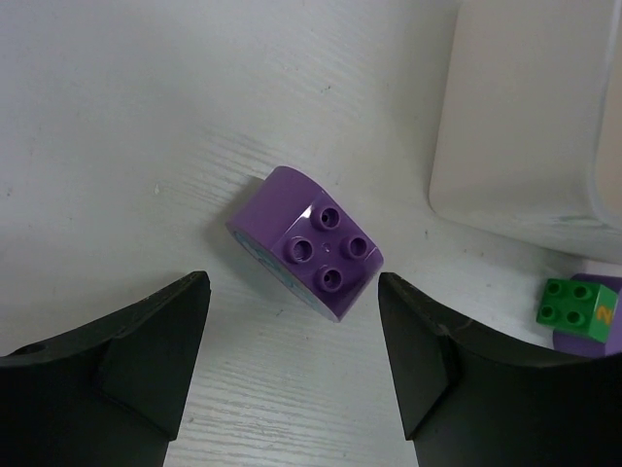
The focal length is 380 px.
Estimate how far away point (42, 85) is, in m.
0.138
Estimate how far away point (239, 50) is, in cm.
16.7
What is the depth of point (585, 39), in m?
0.129
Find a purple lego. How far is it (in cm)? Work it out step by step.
Position in the image: (294, 229)
Edge pixels: (256, 193), (361, 291)
Apparent span = sqrt((361 - 256)^2 + (291 - 193)^2) = 144 px
Actual span ≈ 5.6 cm
Depth = focal length * actual span / apparent span = 380 * 5.6 / 144 = 14.8 cm
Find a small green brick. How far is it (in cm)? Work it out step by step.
Position in the image: (575, 306)
Edge pixels: (570, 333), (584, 282)
Apparent span = sqrt((584 - 570)^2 + (333 - 282)^2) = 53 px
Actual span ≈ 3.1 cm
Depth = focal length * actual span / apparent span = 380 * 3.1 / 53 = 22.2 cm
